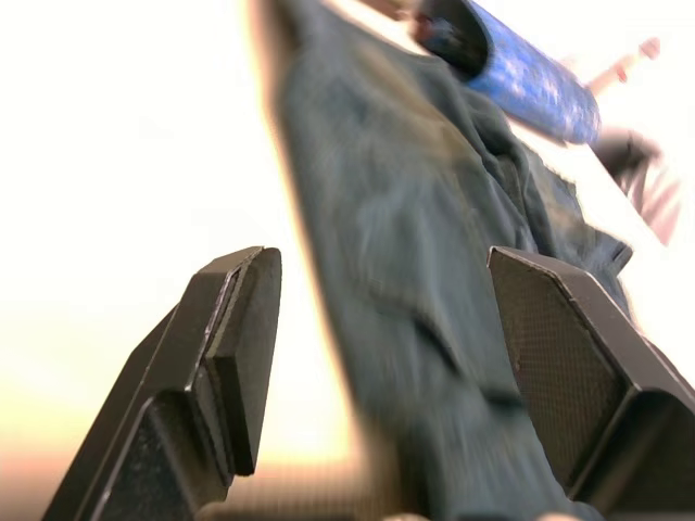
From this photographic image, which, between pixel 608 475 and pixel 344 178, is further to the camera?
pixel 344 178

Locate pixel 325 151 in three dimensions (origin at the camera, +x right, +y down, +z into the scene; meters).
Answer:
(-0.013, -0.067, 0.264)

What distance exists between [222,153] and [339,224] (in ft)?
0.237

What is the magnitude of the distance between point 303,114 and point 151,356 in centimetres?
23.4

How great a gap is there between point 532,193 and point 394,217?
8.88 inches

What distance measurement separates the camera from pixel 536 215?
0.412 meters

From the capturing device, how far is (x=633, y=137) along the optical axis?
996mm

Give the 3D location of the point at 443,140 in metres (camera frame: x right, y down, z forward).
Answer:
(0.088, -0.108, 0.387)

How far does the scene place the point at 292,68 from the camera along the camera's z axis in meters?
0.293

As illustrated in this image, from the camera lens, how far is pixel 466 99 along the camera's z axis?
485mm

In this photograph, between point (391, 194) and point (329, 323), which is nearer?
point (329, 323)

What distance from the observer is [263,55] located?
294 mm

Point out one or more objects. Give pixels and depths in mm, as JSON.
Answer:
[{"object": "shorts", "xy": [436, 250], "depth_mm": 278}]

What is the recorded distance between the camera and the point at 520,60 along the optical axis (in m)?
0.558

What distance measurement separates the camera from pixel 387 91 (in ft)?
1.239

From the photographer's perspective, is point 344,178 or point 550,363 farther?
point 344,178

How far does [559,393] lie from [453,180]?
0.987ft

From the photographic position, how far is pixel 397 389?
0.650 ft
